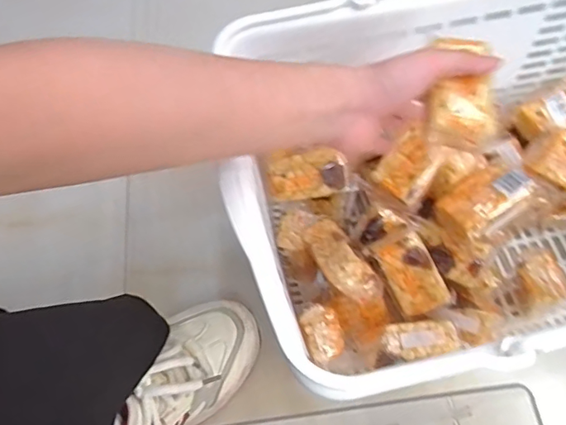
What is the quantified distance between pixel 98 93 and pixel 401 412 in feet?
1.346

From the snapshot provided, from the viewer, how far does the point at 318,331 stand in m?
0.457

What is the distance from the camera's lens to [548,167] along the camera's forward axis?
0.488m

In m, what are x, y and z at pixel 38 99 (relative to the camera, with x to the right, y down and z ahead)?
(-0.107, -0.049, 0.220)

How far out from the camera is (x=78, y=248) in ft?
1.932

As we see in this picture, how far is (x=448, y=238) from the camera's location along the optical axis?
1.643 feet

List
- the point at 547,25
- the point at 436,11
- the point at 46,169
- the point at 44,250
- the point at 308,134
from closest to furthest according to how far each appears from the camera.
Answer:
the point at 46,169 < the point at 308,134 < the point at 436,11 < the point at 547,25 < the point at 44,250

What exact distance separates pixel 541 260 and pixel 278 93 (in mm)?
328

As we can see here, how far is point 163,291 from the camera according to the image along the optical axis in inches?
22.14

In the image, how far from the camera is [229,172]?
1.188 feet

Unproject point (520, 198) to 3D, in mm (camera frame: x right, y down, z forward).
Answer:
(214, -13, 474)

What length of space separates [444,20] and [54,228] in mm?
478

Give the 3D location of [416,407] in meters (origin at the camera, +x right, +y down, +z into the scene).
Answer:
(0.128, 0.186, 0.497)

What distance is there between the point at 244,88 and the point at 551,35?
379 millimetres

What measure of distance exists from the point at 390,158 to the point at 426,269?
110 millimetres

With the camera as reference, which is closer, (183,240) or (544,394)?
(183,240)

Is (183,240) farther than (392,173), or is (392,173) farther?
(183,240)

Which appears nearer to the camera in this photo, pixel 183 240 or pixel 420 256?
pixel 420 256

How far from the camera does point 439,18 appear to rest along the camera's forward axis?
1.510 feet

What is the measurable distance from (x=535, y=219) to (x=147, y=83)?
45.9cm

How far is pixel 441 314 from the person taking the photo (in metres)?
0.477

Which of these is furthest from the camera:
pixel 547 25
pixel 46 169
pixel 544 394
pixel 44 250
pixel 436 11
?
pixel 544 394

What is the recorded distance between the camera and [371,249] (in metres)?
0.467
